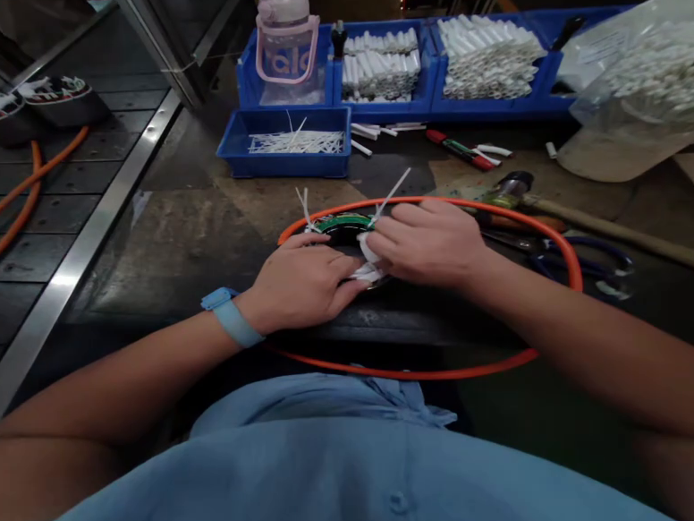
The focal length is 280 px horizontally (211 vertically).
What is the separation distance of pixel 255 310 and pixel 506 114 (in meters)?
0.55

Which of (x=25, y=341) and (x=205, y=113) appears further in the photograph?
(x=205, y=113)

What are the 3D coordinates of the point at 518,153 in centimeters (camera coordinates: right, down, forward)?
(26.6, -22.4, 46.0)

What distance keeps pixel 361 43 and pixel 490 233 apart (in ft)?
1.61

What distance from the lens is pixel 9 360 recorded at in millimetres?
302

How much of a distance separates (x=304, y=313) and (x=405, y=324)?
151 mm

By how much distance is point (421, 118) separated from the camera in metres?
0.46

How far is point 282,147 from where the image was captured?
0.44 metres

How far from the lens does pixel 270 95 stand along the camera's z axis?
0.47 meters

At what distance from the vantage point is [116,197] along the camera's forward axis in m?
0.41

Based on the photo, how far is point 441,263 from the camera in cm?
22.3

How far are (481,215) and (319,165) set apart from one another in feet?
0.81

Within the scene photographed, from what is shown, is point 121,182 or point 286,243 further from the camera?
point 121,182

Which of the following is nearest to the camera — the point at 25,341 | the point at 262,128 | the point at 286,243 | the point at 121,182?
the point at 286,243

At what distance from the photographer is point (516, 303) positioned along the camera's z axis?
23.4cm

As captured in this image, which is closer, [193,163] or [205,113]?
[193,163]

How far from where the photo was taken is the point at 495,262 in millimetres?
245

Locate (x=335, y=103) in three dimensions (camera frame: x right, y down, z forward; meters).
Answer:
(-0.020, -0.341, 0.429)

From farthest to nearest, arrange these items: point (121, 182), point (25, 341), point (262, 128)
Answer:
point (262, 128)
point (121, 182)
point (25, 341)

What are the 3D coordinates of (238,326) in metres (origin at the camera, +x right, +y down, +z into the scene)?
(-0.090, 0.072, 0.228)

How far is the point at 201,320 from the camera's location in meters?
0.24

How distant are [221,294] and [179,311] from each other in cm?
14.9

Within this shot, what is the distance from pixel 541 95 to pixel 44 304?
2.682 ft
